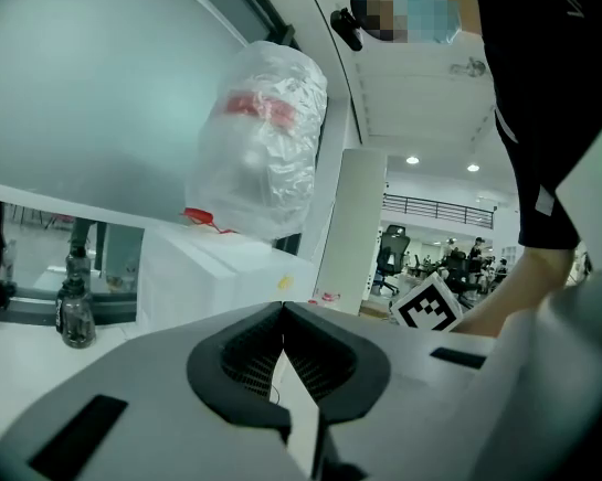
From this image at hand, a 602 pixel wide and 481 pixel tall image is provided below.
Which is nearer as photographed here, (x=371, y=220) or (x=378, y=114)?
(x=371, y=220)

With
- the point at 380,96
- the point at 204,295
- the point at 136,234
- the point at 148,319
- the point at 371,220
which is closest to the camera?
the point at 204,295

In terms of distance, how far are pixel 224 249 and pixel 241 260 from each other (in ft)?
0.13

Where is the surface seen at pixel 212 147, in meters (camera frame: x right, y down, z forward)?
(-0.164, -0.175, 0.256)

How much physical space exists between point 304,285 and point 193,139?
0.86 m

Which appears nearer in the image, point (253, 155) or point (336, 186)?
point (253, 155)

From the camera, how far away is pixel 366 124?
240.1cm

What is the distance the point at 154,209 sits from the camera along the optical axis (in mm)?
568

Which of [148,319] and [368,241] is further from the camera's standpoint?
[368,241]

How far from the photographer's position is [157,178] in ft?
1.79

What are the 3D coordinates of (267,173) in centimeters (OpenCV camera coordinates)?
(-5.3, -11.0, 25.5)

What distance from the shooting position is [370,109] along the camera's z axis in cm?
207.9

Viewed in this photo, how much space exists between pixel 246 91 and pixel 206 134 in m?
0.12

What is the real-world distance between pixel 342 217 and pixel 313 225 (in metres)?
0.31

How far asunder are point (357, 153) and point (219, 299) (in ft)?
6.01

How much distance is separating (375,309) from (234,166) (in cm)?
282.8

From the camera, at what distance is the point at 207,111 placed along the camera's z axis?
65.0 cm

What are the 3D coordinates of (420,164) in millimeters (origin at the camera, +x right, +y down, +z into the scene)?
(4103, -2430, 4738)

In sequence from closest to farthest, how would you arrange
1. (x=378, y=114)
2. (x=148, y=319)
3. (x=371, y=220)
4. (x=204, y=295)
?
(x=204, y=295) < (x=148, y=319) < (x=371, y=220) < (x=378, y=114)

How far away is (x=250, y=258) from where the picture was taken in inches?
9.77

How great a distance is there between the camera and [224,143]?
0.819 ft

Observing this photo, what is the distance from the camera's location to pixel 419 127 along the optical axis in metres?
2.15

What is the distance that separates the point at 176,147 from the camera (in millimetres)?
577
